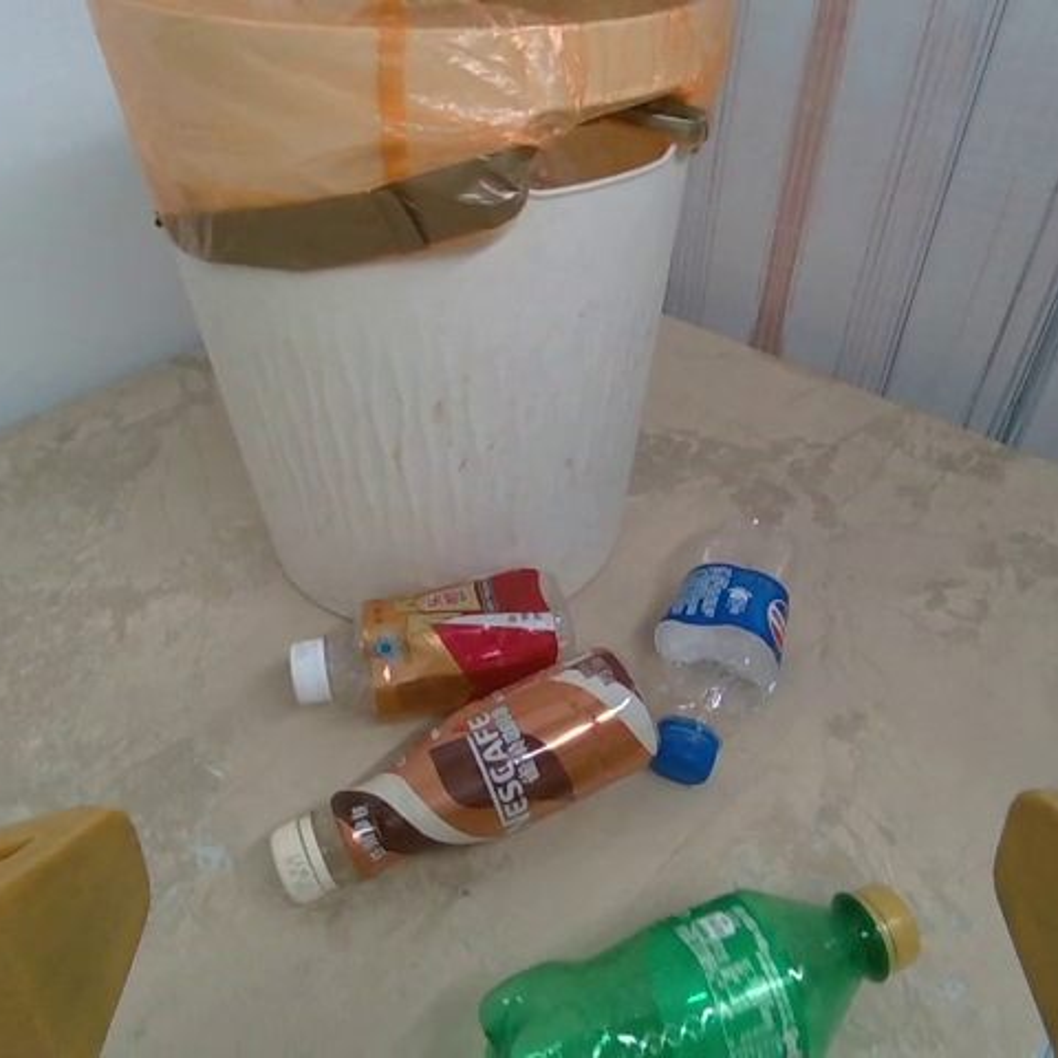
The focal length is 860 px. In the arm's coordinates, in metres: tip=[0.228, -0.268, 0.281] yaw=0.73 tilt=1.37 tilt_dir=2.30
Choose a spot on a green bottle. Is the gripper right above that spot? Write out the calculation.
Green bottle: at (688, 979)
Where the gripper would land: below the image
Offset right in the image ≈ 0.049 m
Offset up in the image ≈ 0.077 m
Image right, in the arm's axes = (cos(yaw), sin(yaw)) = (cos(0.73), sin(0.73)) = (0.745, 0.667)
Image up, in the arm's axes = (-sin(yaw), cos(yaw)) = (-0.667, 0.745)
Move = offset right × image right + offset up × image up = 0.049 × (0.745, 0.667) + 0.077 × (-0.667, 0.745) = (-0.015, 0.090) m
Goal = tip + move = (0.228, -0.268) + (-0.015, 0.090) = (0.213, -0.178) m
Distance to move = √((-0.015)² + 0.090²) = 0.091 m
Lined up (within 0.02 m)? 0.091 ≥ 0.02, so no
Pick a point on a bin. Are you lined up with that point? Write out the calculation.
Bin: at (433, 373)
Where the gripper would land: below the image
Offset right in the image ≈ -0.051 m
Offset up in the image ≈ 0.263 m
Image right, in the arm's axes = (cos(yaw), sin(yaw)) = (cos(0.73), sin(0.73)) = (0.745, 0.667)
Image up, in the arm's axes = (-sin(yaw), cos(yaw)) = (-0.667, 0.745)
Move = offset right × image right + offset up × image up = -0.051 × (0.745, 0.667) + 0.263 × (-0.667, 0.745) = (-0.213, 0.162) m
Goal = tip + move = (0.228, -0.268) + (-0.213, 0.162) = (0.015, -0.106) m
Distance to move = √((-0.213)² + 0.162²) = 0.268 m
Lined up (within 0.02 m)? 0.268 ≥ 0.02, so no
